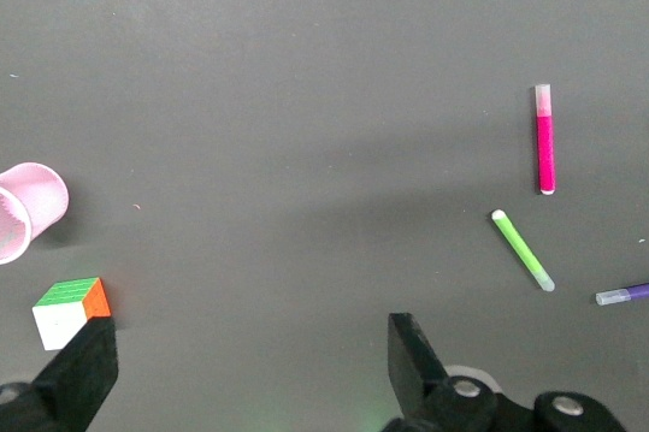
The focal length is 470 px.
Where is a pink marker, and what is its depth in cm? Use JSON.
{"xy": [542, 90], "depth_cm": 53.0}
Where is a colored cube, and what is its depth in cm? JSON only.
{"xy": [69, 302], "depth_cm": 54.4}
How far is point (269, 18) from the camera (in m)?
0.512
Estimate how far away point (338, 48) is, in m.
0.521
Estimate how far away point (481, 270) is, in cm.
59.4
